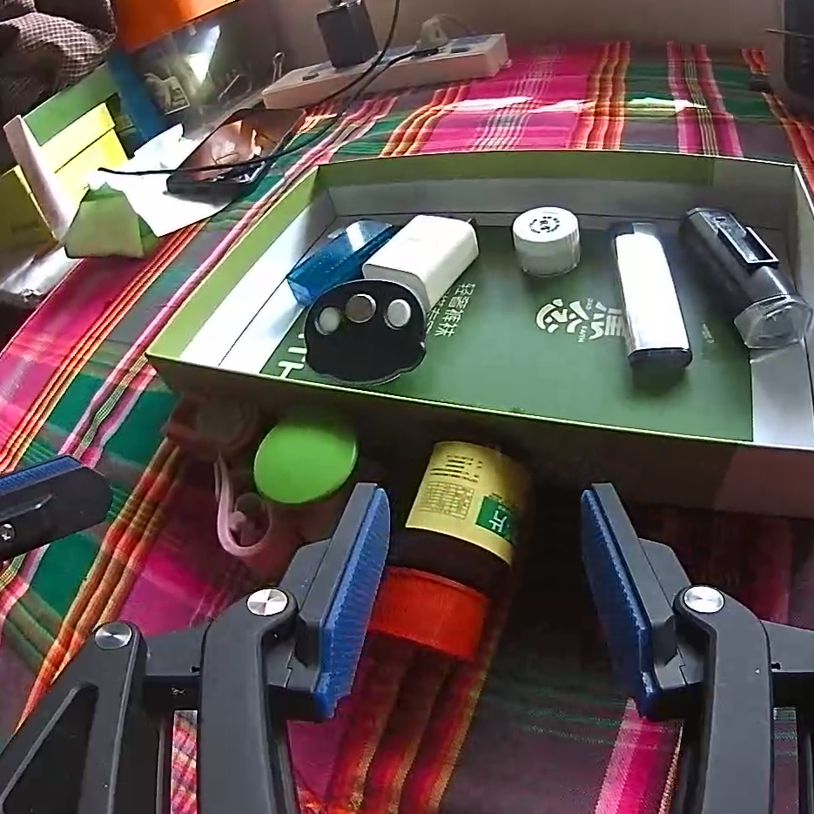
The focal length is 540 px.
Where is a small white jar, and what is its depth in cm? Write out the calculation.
Location: (546, 238)
Opposite edges: (514, 245), (580, 239)
Size in pixels = √((580 - 514)² + (245 - 239)²) = 66 px
Actual size ≈ 2.7 cm
Depth = focal length × actual size / size in pixels = 540 × 2.7 / 66 = 22.1 cm
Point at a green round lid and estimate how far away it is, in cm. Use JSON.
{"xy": [308, 454], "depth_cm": 14.4}
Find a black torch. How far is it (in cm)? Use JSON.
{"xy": [744, 274], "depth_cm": 17.1}
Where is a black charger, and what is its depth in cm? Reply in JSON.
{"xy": [346, 34], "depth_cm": 44.4}
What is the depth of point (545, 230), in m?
0.210
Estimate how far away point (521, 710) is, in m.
0.114
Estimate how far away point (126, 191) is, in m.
0.291
